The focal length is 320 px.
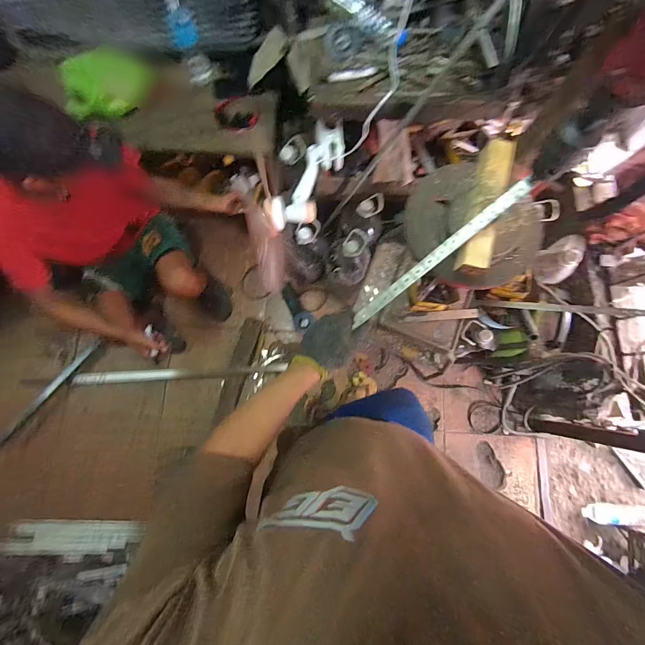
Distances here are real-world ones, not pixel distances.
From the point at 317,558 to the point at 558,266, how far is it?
115.1 centimetres

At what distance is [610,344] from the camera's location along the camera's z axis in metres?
0.986

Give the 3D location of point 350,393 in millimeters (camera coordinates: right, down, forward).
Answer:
(118, 299, 1373)

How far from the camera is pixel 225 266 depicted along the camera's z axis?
1.400 meters

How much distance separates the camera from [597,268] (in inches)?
40.84

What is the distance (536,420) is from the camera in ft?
4.486

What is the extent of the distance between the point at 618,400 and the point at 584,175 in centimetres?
76.1

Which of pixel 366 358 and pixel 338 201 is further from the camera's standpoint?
pixel 366 358

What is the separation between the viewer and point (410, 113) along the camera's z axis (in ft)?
2.550

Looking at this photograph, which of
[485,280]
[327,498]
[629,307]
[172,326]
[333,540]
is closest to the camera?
[333,540]

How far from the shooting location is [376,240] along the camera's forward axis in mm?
1233

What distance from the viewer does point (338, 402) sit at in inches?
53.60

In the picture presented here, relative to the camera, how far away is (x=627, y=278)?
1001mm

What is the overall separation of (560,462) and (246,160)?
5.974 feet

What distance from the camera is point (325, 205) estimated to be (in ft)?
3.872

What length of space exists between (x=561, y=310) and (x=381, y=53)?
0.893 m

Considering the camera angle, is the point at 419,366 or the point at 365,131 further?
the point at 419,366

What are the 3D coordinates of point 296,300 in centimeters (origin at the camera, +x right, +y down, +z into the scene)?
(-11.4, -9.5, 140.5)

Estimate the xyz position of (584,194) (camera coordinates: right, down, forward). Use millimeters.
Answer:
(860, -421, 1066)

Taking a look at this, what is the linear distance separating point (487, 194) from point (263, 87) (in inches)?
36.60

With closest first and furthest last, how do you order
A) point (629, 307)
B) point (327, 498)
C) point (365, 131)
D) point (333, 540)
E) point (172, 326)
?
point (333, 540), point (327, 498), point (365, 131), point (629, 307), point (172, 326)

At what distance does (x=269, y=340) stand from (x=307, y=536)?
3.940ft

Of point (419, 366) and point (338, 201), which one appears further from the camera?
point (419, 366)
